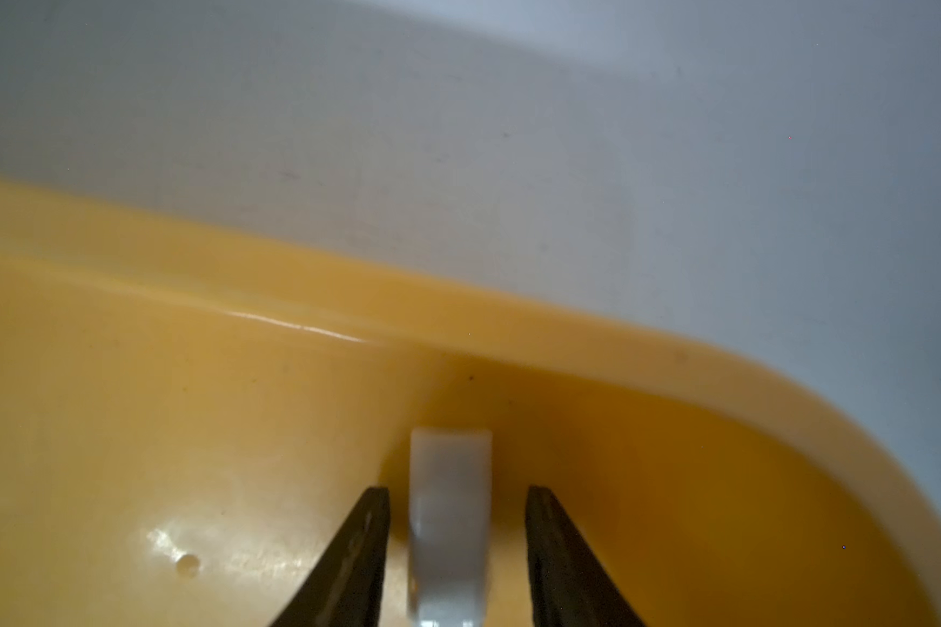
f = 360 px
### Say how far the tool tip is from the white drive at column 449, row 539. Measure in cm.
about 0.7cm

